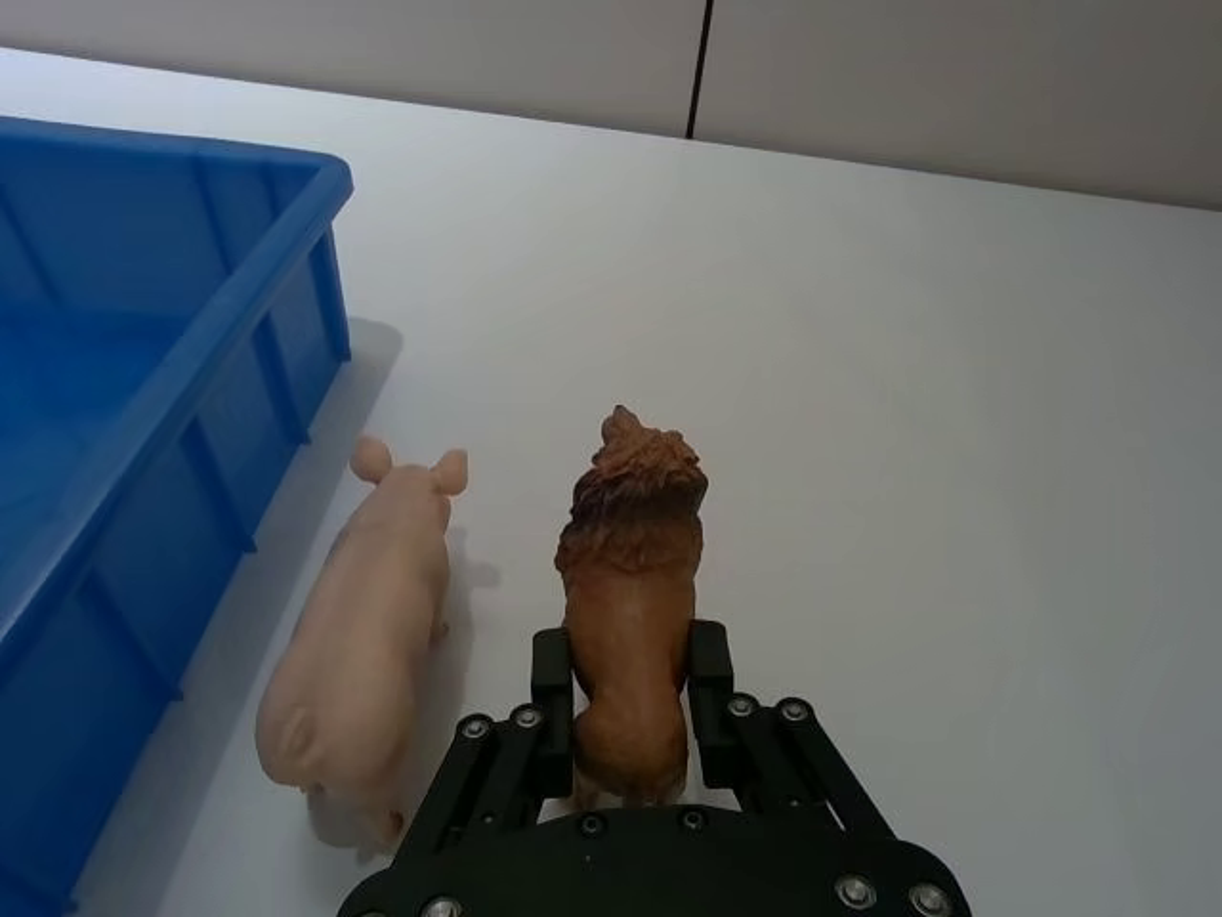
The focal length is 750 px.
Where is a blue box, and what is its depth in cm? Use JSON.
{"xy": [174, 409], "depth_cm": 16.6}
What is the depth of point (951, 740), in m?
0.20
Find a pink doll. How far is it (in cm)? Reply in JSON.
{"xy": [373, 633], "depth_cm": 15.4}
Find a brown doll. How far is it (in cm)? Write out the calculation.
Position in the image: (631, 554)
Endpoints: (566, 605), (694, 614)
Span in the image = √((694 - 566)² + (614 - 605)²) = 128 px
Actual span ≈ 2.8 cm
Depth = focal length × actual span / span in the image = 750 × 2.8 / 128 = 16.4 cm
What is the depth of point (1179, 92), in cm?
42.8
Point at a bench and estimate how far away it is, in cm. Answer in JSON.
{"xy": [917, 423], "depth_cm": 29.9}
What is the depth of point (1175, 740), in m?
0.21
